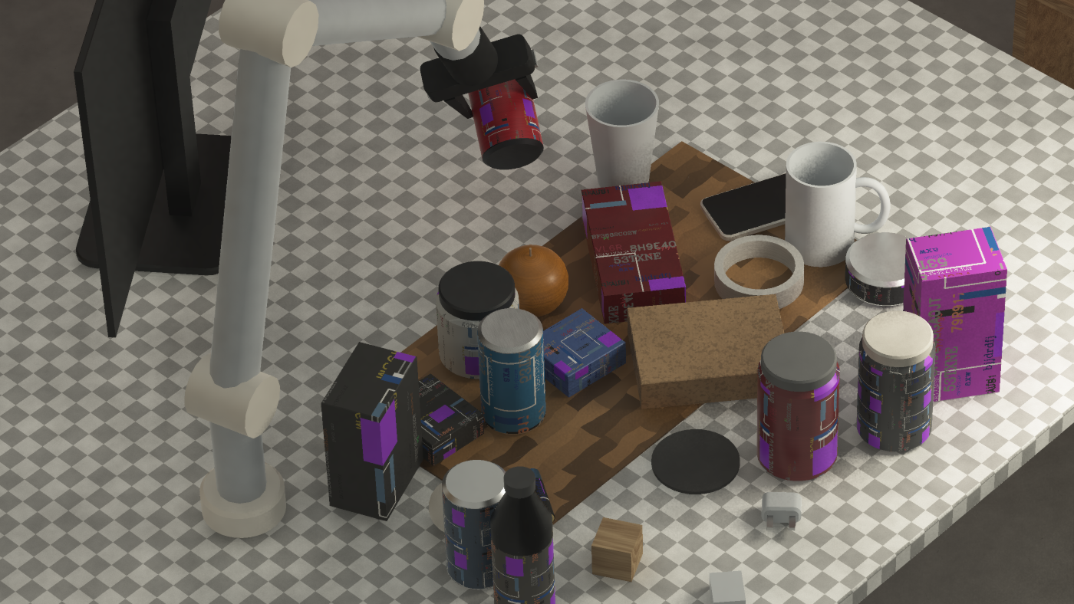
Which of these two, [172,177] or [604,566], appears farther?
[172,177]

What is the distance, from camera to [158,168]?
15.036 feet

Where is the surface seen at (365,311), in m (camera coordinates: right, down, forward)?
(-0.180, 0.010, 4.544)

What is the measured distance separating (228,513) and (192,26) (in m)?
0.677

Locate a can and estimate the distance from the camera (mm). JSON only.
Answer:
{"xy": [512, 371], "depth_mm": 4333}

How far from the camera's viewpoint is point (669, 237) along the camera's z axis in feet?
14.930

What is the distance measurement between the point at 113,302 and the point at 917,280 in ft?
2.671

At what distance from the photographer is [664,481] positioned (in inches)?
170.94

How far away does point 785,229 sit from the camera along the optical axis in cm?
457.7

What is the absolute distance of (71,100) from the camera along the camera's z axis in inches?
226.18

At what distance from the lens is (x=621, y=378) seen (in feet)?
14.619

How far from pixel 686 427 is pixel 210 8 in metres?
1.677

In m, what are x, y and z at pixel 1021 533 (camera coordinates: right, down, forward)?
(0.573, 0.273, 5.113)

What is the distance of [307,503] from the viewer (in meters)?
4.338

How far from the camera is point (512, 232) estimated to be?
4.629 metres

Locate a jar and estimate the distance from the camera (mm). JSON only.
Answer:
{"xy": [798, 406], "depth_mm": 4264}

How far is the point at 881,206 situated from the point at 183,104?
0.742 metres

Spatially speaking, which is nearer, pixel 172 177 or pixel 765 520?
pixel 765 520
